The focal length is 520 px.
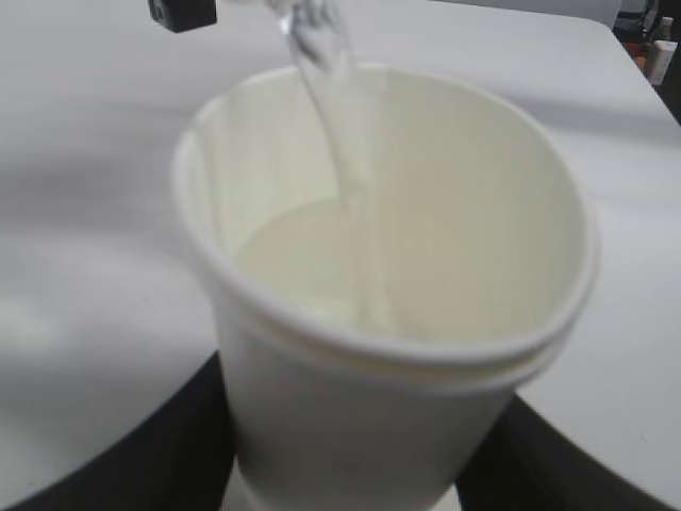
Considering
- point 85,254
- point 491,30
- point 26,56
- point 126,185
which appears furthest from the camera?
point 491,30

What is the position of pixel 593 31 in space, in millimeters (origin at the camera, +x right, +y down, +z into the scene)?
(235, -192, 492)

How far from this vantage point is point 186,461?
0.080m

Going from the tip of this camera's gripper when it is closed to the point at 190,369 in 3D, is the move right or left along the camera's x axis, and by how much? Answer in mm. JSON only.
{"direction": "left", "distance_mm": 48}

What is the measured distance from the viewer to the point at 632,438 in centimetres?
15.5

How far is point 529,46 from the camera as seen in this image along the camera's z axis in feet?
1.460

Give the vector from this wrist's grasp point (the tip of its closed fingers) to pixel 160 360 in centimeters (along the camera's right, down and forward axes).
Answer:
(-5.8, 0.6, 4.2)

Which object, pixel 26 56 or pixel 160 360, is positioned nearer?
pixel 160 360

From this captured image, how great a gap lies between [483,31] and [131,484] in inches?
18.86

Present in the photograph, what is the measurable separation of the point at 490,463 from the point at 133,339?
120 mm

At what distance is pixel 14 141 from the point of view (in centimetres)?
26.2

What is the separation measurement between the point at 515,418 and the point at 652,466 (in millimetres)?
87

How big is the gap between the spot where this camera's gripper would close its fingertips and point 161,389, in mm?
66

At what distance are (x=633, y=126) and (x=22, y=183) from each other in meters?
0.343

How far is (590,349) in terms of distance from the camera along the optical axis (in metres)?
0.182

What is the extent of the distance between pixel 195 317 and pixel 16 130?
171 mm

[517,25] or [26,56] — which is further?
[517,25]

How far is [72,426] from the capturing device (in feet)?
0.471

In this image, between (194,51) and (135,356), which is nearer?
(135,356)

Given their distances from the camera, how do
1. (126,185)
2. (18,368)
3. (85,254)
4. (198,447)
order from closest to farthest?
(198,447) → (18,368) → (85,254) → (126,185)

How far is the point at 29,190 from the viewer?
9.05 inches

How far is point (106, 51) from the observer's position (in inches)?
14.45

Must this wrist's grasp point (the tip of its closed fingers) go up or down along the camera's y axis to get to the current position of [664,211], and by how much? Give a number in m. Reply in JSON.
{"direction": "up", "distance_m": 0.045}

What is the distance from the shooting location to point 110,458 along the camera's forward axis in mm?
76

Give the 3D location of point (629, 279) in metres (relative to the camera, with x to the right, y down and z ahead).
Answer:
(0.116, 0.017, 0.212)

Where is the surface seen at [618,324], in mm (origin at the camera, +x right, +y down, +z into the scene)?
(102, 31, 193)

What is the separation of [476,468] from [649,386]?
0.104m
